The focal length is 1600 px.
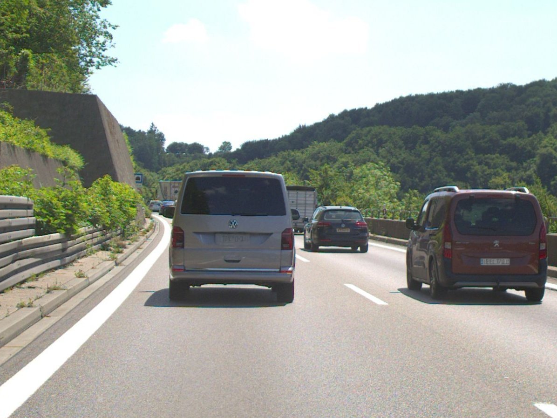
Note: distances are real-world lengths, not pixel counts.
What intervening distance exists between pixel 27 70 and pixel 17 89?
920cm

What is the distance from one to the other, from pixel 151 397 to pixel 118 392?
1.44ft

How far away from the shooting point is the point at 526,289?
24.5 metres

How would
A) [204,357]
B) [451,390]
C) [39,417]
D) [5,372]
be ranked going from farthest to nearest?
[204,357]
[5,372]
[451,390]
[39,417]

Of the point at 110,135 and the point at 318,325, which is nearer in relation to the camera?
the point at 318,325

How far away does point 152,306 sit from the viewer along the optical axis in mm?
22238

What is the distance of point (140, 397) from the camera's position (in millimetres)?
12230

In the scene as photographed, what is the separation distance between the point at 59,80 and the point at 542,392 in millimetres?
65715

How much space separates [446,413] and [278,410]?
1232 mm

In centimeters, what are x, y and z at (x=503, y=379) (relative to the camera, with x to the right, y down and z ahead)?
(195, 147, 1380)

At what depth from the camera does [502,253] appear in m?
24.5

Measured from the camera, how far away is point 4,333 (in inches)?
642

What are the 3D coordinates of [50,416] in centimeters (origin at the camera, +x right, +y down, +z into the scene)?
(-159, 144, 1114)

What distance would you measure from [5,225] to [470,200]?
7.66 m

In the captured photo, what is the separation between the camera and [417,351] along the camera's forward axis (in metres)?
16.2

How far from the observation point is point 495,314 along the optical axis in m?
22.0

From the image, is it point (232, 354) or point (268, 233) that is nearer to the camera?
point (232, 354)

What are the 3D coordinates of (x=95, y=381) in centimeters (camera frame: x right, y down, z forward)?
(-152, 142, 1325)

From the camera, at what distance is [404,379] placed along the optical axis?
44.9ft

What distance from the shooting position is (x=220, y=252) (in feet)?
73.8

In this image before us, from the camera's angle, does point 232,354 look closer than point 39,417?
No

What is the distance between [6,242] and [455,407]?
10155 millimetres

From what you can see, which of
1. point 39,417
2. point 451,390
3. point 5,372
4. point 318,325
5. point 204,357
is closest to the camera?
point 39,417
